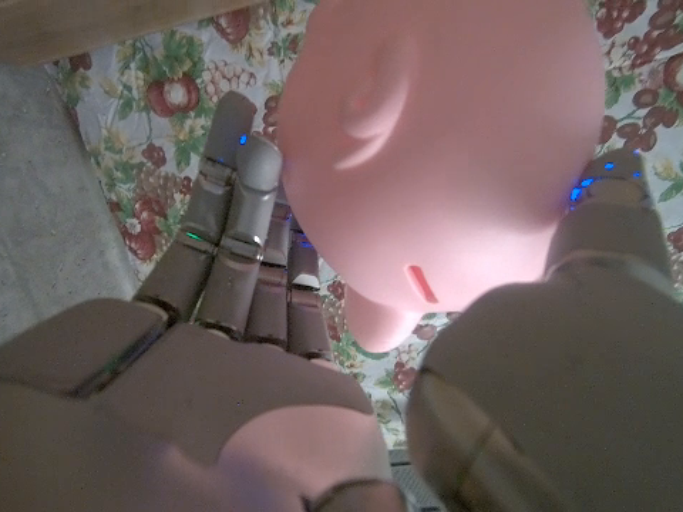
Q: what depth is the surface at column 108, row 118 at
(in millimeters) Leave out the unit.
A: 540
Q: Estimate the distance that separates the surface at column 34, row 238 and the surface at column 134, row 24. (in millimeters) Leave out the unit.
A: 338
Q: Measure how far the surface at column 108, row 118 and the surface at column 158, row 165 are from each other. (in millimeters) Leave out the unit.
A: 108
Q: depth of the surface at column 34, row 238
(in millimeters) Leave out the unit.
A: 463
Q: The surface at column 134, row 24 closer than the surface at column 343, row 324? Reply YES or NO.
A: YES.
